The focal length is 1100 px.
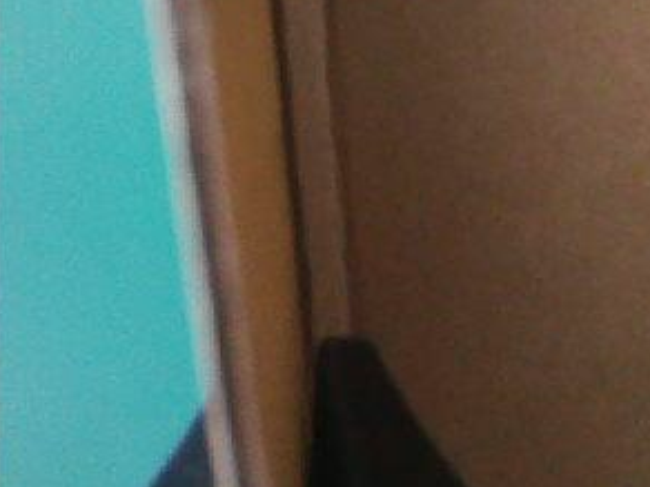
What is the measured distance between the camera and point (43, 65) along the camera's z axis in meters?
0.43

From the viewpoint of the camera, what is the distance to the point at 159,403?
45.2cm

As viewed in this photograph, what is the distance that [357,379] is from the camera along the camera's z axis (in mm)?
107

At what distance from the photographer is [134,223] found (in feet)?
1.39

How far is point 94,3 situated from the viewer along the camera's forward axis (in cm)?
39.2

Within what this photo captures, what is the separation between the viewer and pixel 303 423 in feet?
0.35

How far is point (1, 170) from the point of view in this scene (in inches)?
19.40

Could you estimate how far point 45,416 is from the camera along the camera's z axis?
0.54m

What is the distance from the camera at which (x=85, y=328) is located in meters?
0.48

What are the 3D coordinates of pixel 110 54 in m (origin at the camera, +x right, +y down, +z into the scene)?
(-0.078, -0.069, 0.396)
